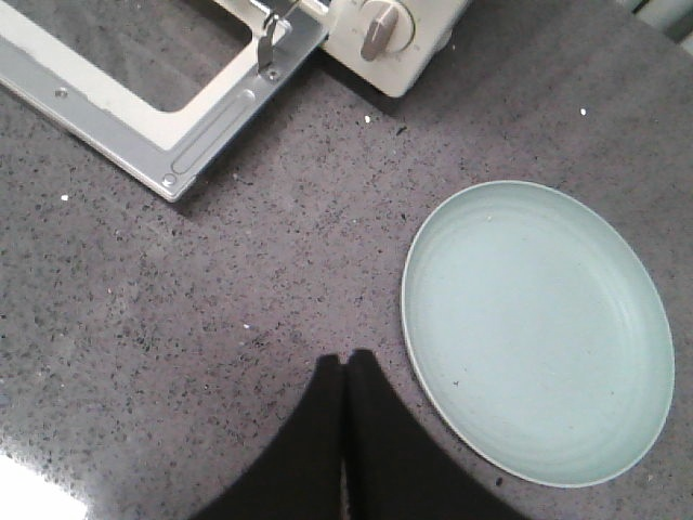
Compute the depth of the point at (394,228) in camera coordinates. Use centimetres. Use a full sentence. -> From the viewpoint of this photo, the point at (394,228) is 37.0 cm away.
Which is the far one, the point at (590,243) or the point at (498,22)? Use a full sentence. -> Between the point at (590,243) and the point at (498,22), the one lying at greater depth is the point at (498,22).
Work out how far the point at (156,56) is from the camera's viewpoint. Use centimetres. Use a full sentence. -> The camera is separated from the point at (156,56) by 36.0 cm.
